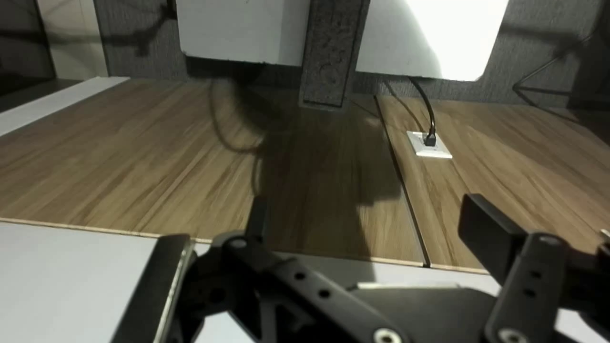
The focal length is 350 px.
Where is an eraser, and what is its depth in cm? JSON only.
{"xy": [333, 52], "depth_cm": 32.3}
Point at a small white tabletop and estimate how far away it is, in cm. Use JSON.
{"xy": [243, 33], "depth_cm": 34.4}
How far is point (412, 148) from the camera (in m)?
0.88
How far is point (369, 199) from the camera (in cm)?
65.5
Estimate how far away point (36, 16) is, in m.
1.29
